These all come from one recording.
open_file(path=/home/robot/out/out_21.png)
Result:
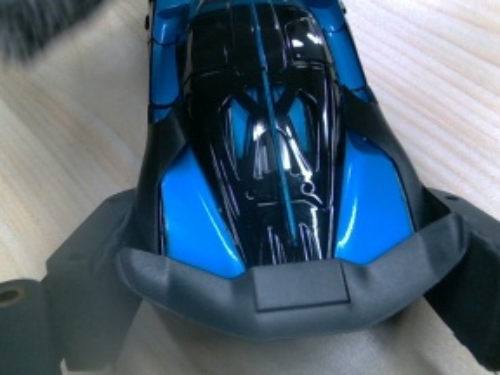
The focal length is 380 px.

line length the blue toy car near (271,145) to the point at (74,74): 9.7 centimetres.
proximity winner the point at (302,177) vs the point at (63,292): The point at (63,292).
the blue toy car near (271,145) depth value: 8.6 centimetres.
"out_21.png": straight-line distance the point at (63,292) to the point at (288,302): 3.9 centimetres.
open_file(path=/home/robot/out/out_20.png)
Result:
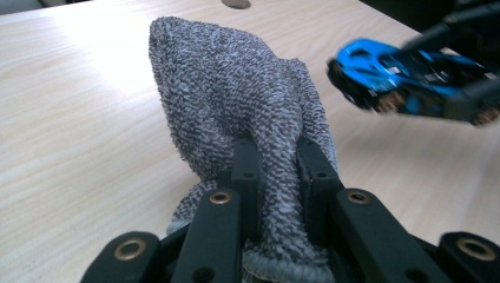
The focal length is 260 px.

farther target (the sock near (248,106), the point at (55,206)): The point at (55,206).
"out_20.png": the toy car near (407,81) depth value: 17.1 centimetres.
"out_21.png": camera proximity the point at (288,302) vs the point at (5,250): The point at (288,302).
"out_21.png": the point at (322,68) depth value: 9.6 centimetres.
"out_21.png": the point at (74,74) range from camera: 14.2 centimetres.
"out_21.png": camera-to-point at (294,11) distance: 9.1 centimetres.
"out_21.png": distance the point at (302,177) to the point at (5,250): 8.7 centimetres.
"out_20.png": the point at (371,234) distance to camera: 5.6 centimetres.
